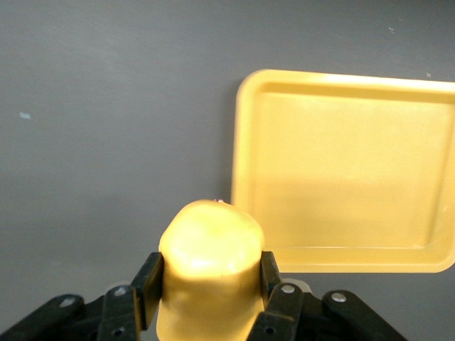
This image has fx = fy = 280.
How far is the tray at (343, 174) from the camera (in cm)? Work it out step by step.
Real size ≈ 26.0 cm
Opposite edges: (343, 75), (343, 271)
Size in pixels = 271 - 75 = 196 px
Distance = focal length * real size / size in pixels = 280 * 26.0 / 196 = 37.1 cm
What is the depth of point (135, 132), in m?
0.35
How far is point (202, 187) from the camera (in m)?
0.37
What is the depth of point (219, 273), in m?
0.14
